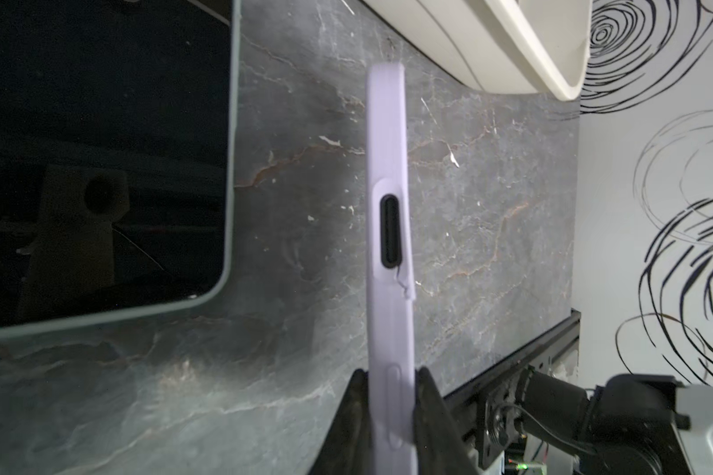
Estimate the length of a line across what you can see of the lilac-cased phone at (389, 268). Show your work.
True span ≈ 1.2 cm
Opposite edges: (367, 269), (413, 268)
Span in pixels = √((413 - 367)² + (269 - 268)²) = 46 px
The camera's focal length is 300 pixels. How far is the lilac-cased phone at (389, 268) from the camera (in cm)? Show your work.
Depth = focal length × true span / span in pixels = 300 × 1.2 / 46 = 7.8 cm
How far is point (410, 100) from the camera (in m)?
0.210
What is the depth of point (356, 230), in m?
0.178
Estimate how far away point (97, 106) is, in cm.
9.3
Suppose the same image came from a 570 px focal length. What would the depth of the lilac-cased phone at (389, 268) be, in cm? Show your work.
Depth = focal length × true span / span in pixels = 570 × 1.2 / 46 = 14.9 cm
